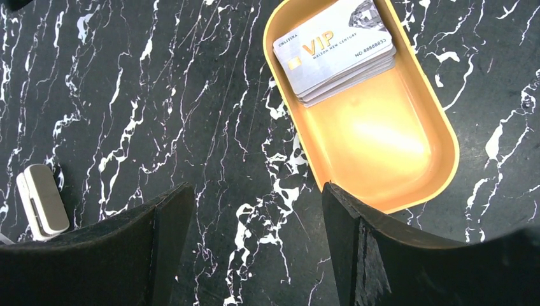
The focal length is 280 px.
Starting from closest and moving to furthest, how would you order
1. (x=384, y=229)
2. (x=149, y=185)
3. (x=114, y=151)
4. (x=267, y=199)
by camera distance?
(x=384, y=229)
(x=267, y=199)
(x=149, y=185)
(x=114, y=151)

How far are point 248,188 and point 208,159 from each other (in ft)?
0.189

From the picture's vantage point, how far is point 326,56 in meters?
0.229

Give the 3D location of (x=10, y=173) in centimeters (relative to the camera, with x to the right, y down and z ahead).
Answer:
(-42.1, 2.9, 44.3)

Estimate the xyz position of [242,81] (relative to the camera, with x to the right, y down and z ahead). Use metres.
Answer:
(-0.030, -0.078, 0.291)

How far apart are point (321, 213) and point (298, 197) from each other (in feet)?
0.086

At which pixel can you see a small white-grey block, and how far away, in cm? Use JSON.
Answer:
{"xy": [43, 201], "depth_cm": 37.5}

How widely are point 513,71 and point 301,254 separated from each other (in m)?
0.231

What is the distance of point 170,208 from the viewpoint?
11.4 cm

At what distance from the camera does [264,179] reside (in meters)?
0.283

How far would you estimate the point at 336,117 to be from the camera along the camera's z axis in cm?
25.1

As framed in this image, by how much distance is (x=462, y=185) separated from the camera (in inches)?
8.68

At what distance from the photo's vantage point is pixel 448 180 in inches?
7.31

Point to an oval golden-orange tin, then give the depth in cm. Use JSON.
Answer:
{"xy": [382, 140], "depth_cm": 23.7}

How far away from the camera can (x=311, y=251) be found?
0.870 feet

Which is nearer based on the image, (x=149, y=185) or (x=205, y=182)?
(x=205, y=182)

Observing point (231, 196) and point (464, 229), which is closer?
point (464, 229)

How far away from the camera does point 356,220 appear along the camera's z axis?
91mm

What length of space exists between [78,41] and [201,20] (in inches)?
8.09

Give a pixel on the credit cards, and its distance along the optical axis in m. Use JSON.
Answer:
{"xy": [336, 50], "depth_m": 0.226}
